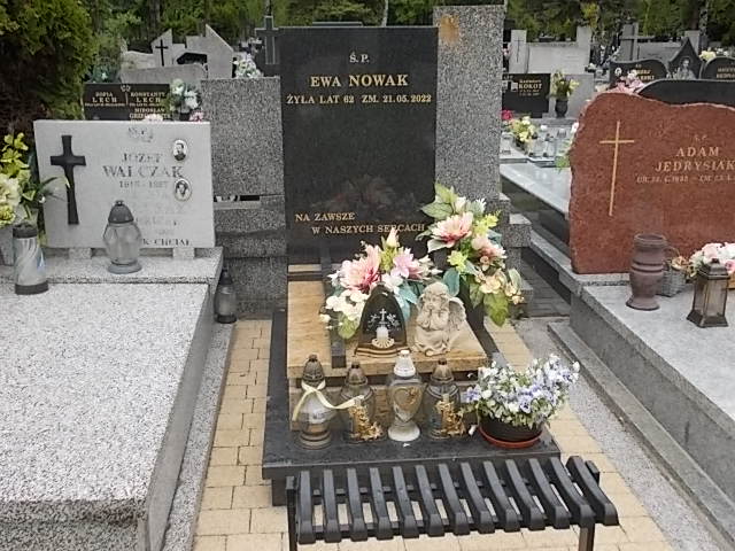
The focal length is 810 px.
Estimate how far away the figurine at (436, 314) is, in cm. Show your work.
Endpoints: (439, 280), (439, 355)
True span: about 24.8 cm
Span in the image = 355 - 280 = 75 px
Depth = focal length * true span / span in the image = 810 * 24.8 / 75 = 267.8 cm
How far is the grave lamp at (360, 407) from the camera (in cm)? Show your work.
Endpoints: (351, 363), (368, 441)
True span: about 24.6 cm
Span in the image = sqrt((368 - 351)^2 + (441 - 363)^2) = 80 px
Depth = focal length * true span / span in the image = 810 * 24.6 / 80 = 249.1 cm
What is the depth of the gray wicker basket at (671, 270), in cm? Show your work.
Endpoints: (676, 250), (666, 296)
True span: about 20.9 cm
Span in the image = sqrt((676 - 666)^2 + (296 - 250)^2) = 47 px
Depth = focal length * true span / span in the image = 810 * 20.9 / 47 = 360.2 cm
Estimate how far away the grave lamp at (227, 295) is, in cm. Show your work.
Endpoints: (226, 267), (225, 323)
True span: about 28.3 cm
Span in the image = sqrt((226 - 225)^2 + (323 - 267)^2) = 56 px
Depth = focal length * true span / span in the image = 810 * 28.3 / 56 = 409.3 cm
